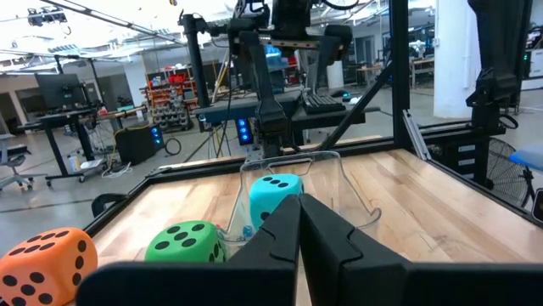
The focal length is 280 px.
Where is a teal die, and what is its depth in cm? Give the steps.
Pixel: (274, 186)
Edge pixels: (249, 210), (293, 175)
Size in the image = sqrt((293 - 249)**2 + (210 - 175)**2) = 56 px
Actual size ~ 9.2 cm
Distance from the camera = focal length * actual size / size in the image = 280 * 9.2 / 56 = 46.0 cm
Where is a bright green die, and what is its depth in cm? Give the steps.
Pixel: (187, 243)
Edge pixels: (152, 241), (218, 241)
Size in the image = 218 - 152 = 66 px
Actual size ~ 7.9 cm
Distance from the camera = focal length * actual size / size in the image = 280 * 7.9 / 66 = 33.5 cm
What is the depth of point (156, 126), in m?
4.675
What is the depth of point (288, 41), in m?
0.429
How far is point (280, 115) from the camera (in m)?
0.725
